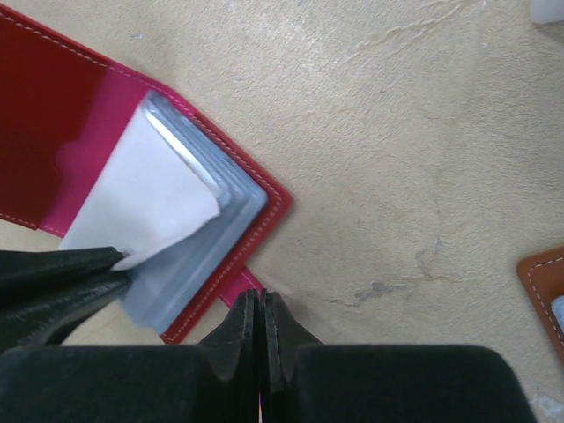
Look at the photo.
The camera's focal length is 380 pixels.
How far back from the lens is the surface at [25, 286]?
About 12.2 centimeters from the camera.
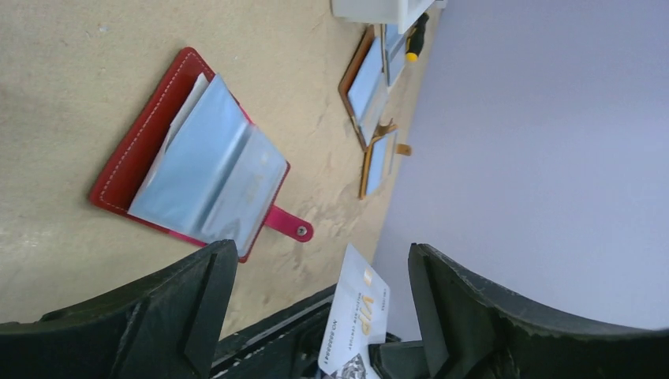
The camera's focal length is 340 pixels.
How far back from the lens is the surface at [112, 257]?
About 19.6 centimeters from the camera.
